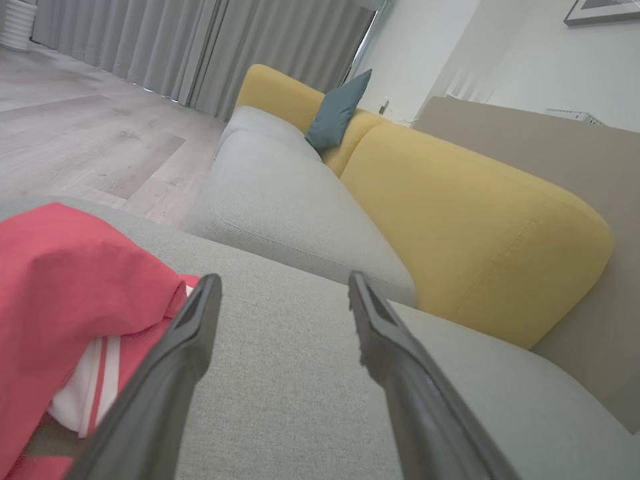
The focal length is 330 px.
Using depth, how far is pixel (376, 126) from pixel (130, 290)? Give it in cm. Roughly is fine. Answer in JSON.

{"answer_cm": 162}

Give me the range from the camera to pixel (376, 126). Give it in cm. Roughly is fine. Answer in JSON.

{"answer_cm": 165}

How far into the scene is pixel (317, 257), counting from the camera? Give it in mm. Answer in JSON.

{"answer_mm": 708}

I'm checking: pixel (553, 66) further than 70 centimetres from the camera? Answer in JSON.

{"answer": true}

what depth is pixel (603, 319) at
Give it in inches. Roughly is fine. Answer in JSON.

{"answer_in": 31}

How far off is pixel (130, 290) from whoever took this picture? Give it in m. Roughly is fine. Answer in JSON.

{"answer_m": 0.20}

